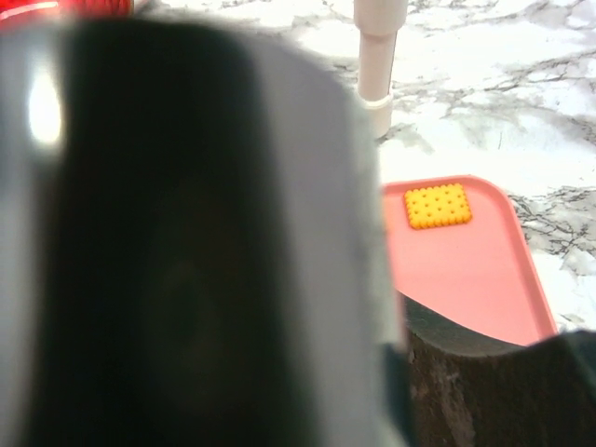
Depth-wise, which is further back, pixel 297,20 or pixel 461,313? pixel 297,20
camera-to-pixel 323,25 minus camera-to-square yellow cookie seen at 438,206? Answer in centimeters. about 13.3 cm
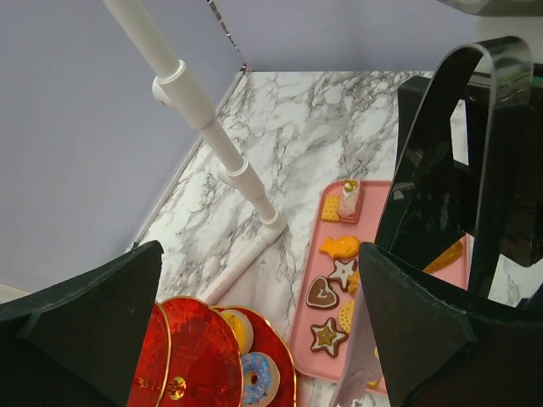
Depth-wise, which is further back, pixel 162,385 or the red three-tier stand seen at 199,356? the red three-tier stand seen at 199,356
